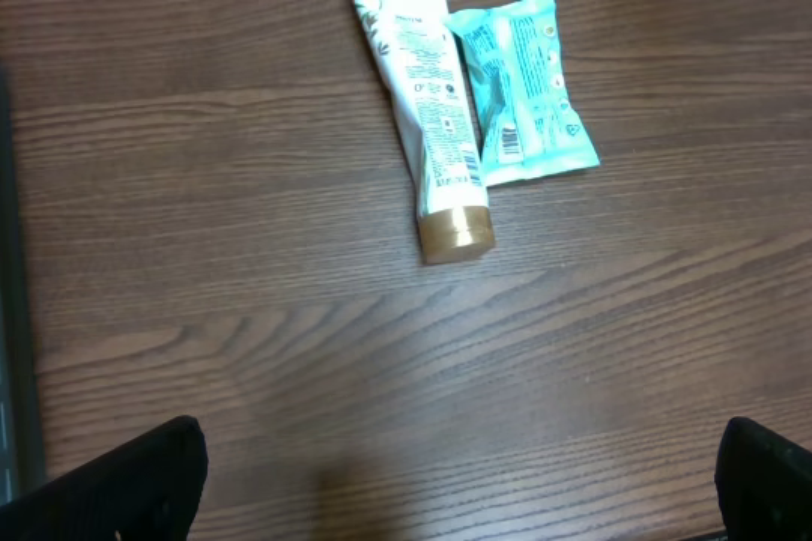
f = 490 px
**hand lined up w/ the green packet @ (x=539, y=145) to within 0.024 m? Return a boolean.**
False

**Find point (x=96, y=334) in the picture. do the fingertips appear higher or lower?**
In the picture, the fingertips appear lower than point (x=96, y=334).

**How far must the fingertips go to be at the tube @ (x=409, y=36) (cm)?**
30.4 cm away.

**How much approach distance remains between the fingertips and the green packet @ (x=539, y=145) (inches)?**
10.8 in from the fingertips.

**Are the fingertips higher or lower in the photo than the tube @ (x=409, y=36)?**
The fingertips are lower in the photo.

